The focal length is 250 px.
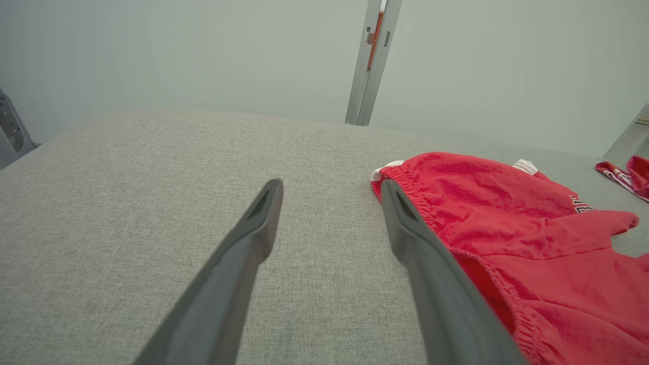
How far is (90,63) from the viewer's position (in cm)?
61.3

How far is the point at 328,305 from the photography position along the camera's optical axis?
0.568 feet

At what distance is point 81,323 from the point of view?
0.467 ft

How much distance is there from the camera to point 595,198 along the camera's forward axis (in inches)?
13.75

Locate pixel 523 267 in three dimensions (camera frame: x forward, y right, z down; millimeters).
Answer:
(207, 171, 81)

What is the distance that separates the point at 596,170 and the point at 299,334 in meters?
0.62

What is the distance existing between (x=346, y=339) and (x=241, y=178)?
0.18 metres

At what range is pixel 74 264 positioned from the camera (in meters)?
0.17

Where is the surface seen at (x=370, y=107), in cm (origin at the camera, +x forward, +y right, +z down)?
(73.8, 13.7, -20.0)

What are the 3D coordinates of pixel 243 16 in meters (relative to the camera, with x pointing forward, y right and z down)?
(0.584, -0.196, -0.378)

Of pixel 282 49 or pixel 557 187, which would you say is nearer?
pixel 557 187

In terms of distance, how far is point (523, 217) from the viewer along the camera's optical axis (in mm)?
264

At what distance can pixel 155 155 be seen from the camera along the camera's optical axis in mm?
282

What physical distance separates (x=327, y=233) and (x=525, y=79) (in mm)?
832

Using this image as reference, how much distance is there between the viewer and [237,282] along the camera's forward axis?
64 mm

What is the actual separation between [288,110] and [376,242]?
0.58 meters

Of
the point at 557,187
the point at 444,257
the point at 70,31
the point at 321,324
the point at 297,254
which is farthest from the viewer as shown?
the point at 70,31

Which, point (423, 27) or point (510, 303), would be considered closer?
point (510, 303)

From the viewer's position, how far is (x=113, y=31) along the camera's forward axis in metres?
0.58

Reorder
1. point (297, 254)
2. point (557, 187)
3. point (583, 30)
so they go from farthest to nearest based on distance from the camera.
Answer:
point (583, 30), point (557, 187), point (297, 254)

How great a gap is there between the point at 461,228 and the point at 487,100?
68.5cm

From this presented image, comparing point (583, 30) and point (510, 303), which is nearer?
point (510, 303)

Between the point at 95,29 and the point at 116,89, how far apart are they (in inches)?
5.87
